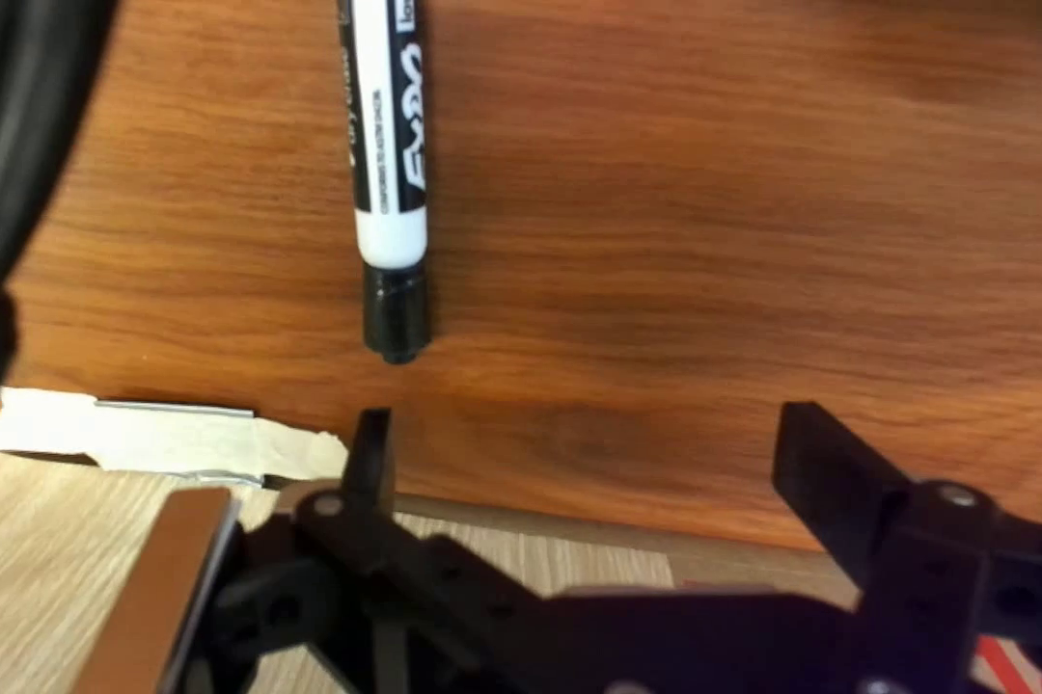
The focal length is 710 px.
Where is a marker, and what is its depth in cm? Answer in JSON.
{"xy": [381, 49], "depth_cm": 14.8}
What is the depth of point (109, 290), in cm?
19.8
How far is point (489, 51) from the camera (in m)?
0.159
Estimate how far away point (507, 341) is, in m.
0.192
